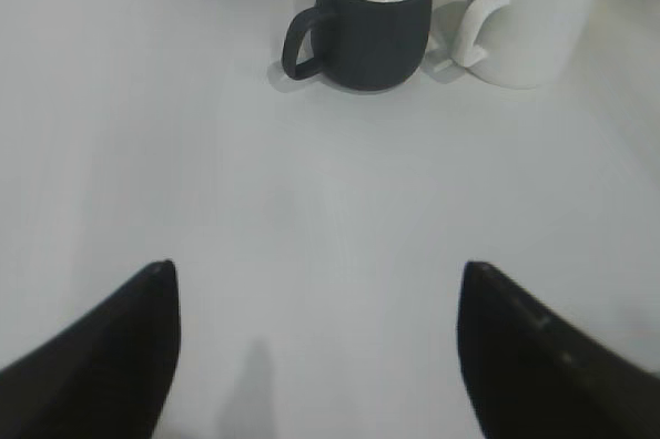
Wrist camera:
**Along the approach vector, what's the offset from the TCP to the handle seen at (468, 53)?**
311 mm

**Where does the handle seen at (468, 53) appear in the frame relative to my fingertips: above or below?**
above

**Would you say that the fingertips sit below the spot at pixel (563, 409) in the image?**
no

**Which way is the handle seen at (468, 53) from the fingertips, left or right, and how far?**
right 118 mm

